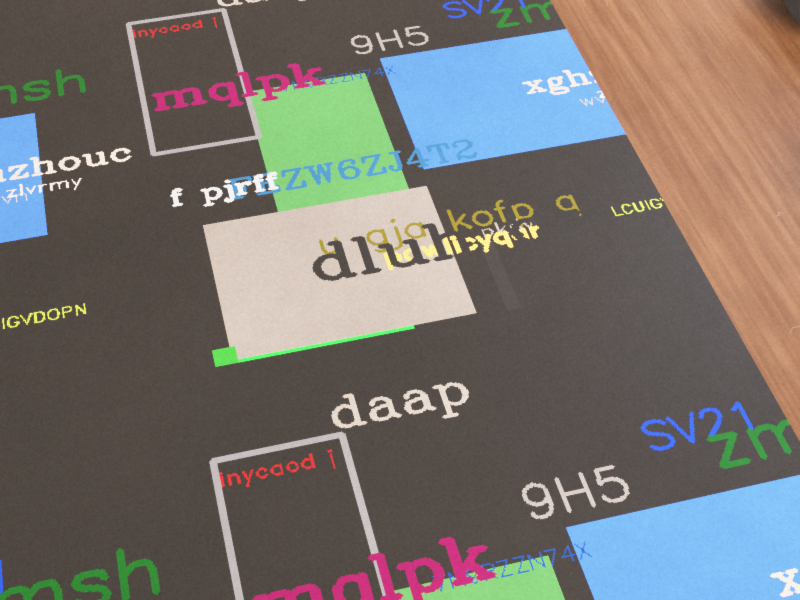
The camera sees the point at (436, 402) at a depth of 25.4 cm.
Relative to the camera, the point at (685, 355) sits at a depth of 26.2 cm.
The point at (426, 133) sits 30.7 cm from the camera.
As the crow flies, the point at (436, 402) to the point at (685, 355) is 5.2 cm.
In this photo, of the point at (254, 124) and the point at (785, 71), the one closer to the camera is the point at (254, 124).
